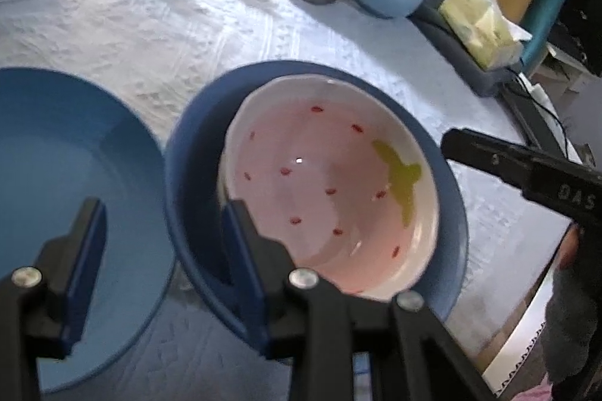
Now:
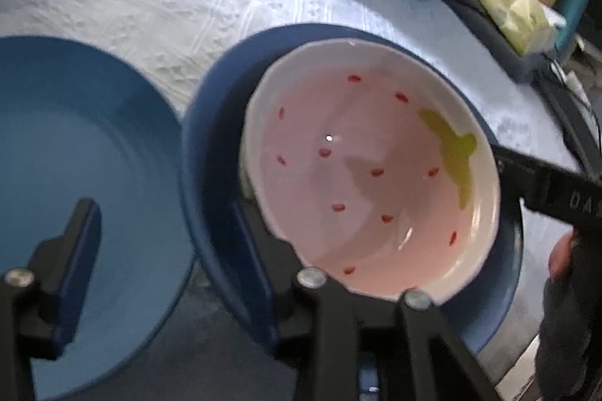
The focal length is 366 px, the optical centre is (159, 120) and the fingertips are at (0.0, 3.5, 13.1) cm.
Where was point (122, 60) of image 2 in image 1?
[105, 89]
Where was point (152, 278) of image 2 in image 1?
[138, 282]
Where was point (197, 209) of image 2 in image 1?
[178, 221]
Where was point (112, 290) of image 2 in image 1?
[103, 293]
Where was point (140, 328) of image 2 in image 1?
[127, 327]
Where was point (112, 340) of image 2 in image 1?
[102, 338]
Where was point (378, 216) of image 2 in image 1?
[330, 229]
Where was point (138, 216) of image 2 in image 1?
[123, 229]
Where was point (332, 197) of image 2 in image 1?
[290, 211]
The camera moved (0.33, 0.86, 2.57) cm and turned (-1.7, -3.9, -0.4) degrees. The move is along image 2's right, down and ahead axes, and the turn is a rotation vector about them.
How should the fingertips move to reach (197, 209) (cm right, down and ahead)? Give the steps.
In image 1: (178, 221)
Lens distortion: small
With the camera's turn undone = (178, 221) rotated by (1.7, 3.9, 0.4) degrees = (202, 210)
Shift in x = 202 − 197 = 5 px, too small to triangulate
Depth ≈ 10.8 cm
Right of the camera = (x − centre x) × depth / focal length = (197 − 159) × 10.8 / 366 = 1.1 cm
Down from the camera = (y − centre y) × depth / focal length = (209 − 120) × 10.8 / 366 = 2.6 cm
Offset = (right, down, depth) − fingertips = (1.1, 2.6, 10.8) − (0.0, 3.5, 13.1) = (1.1, -0.9, -2.3) cm
Between the fingers? maybe
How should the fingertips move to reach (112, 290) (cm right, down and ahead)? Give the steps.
In image 1: (103, 293)
Lens distortion: too large to triangulate
Depth ≈ 14.7 cm
Right of the camera ≈ -2.1 cm
Down from the camera ≈ 7.5 cm
Offset = (right, down, depth) − fingertips = (-2.1, 7.5, 14.7) − (0.0, 3.5, 13.1) = (-2.1, 4.0, 1.6) cm
Between the fingers? no
